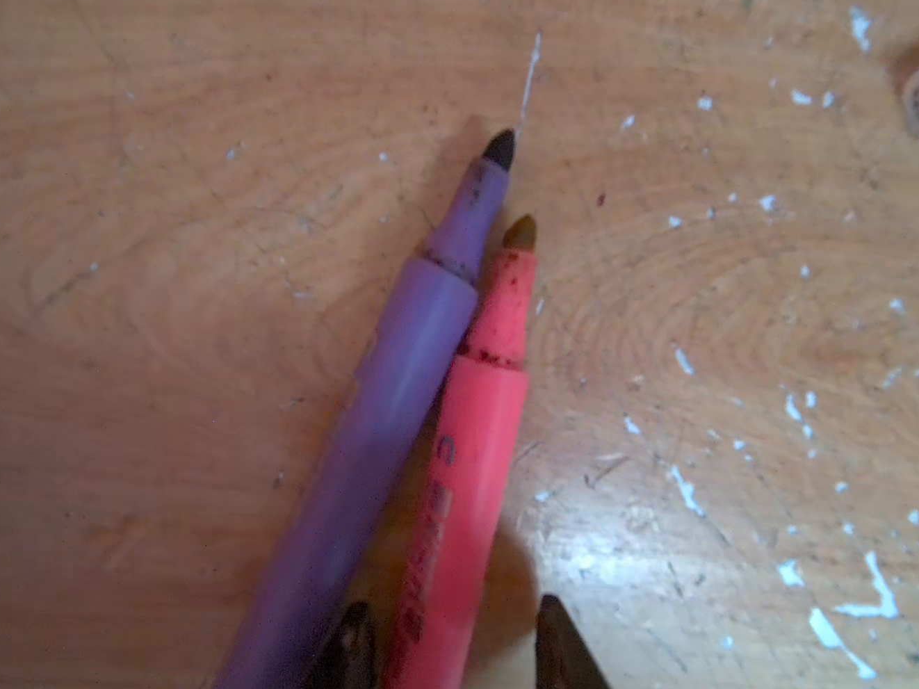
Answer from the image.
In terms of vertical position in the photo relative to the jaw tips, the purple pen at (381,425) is further up.
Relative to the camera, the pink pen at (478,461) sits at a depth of 3.2 inches.
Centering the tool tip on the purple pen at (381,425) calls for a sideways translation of 0.4 inches to the left.
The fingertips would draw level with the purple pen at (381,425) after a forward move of 0.3 inches.
